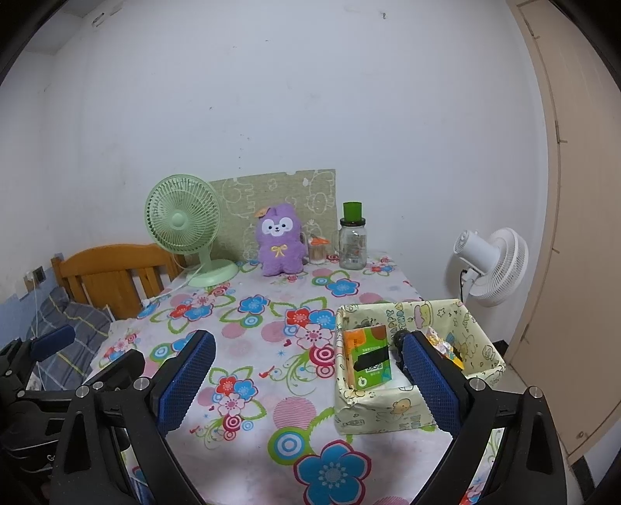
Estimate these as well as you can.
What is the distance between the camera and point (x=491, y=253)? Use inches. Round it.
approx. 25 inches
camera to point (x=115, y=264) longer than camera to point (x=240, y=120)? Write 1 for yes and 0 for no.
1
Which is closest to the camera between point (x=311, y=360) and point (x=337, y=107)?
point (x=311, y=360)
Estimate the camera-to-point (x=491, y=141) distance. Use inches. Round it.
approx. 25 inches
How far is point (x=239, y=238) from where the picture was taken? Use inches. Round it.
approx. 31 inches
